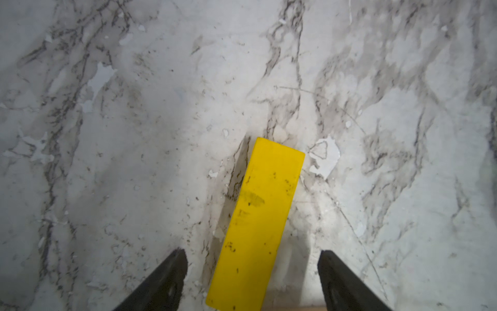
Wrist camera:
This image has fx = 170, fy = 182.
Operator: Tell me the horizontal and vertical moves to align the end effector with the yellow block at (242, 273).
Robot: left 0.2 inches / down 0.3 inches
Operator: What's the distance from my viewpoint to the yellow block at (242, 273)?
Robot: 3.7 inches
